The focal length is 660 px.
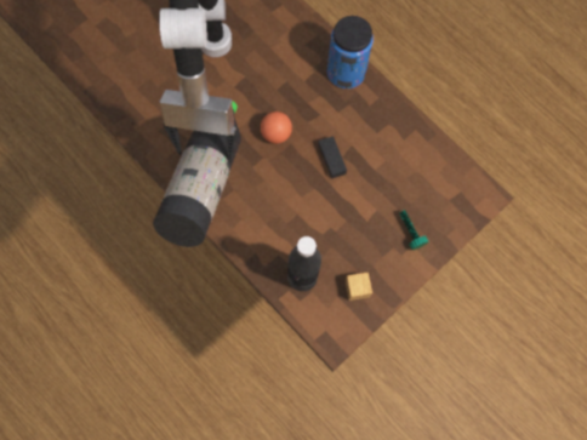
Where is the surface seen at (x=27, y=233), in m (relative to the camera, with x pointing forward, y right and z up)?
(2.067, -0.830, -0.042)

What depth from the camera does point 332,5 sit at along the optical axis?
7.692 ft

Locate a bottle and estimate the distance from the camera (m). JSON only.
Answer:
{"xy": [303, 266], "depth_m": 1.155}

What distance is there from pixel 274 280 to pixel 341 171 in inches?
10.43

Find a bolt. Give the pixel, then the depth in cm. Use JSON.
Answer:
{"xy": [412, 232], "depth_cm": 132.6}

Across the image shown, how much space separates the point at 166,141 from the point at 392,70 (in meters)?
1.11

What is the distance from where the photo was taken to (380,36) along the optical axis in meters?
2.31

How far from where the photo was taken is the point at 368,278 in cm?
127.8

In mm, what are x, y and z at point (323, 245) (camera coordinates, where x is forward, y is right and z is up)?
(1341, 61, -52)

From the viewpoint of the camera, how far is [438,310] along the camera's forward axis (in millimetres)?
2010

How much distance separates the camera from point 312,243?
1102mm

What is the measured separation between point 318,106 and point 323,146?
10.8 centimetres

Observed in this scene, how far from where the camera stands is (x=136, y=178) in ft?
6.99

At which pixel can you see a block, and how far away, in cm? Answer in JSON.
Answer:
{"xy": [358, 286], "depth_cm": 127.2}

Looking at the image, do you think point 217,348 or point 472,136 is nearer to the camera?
point 217,348

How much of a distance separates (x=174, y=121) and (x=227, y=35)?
0.43 m

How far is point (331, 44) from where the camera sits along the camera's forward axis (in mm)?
1343

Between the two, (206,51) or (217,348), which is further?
(217,348)

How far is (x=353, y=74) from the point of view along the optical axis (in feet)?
4.57
